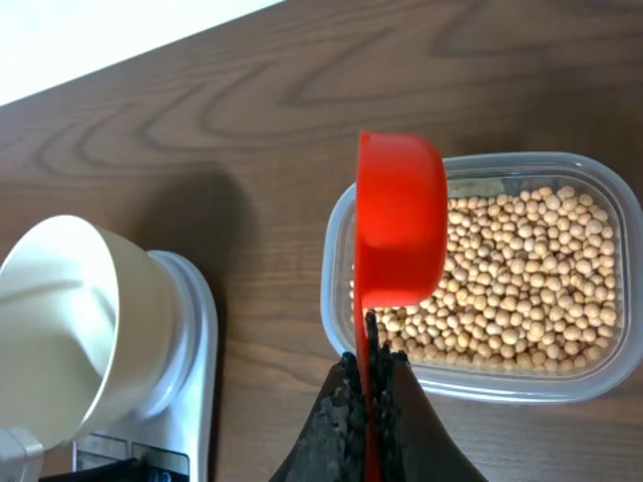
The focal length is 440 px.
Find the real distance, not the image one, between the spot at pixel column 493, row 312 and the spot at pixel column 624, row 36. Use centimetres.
About 20.1 centimetres.
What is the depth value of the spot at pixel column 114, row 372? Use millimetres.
286 millimetres.
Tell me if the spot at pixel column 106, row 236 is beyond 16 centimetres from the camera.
Yes
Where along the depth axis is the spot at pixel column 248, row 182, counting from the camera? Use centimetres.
39.5 centimetres.
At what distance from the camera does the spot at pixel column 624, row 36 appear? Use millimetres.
That's 258 millimetres.
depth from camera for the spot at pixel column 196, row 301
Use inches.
14.4 inches from the camera.
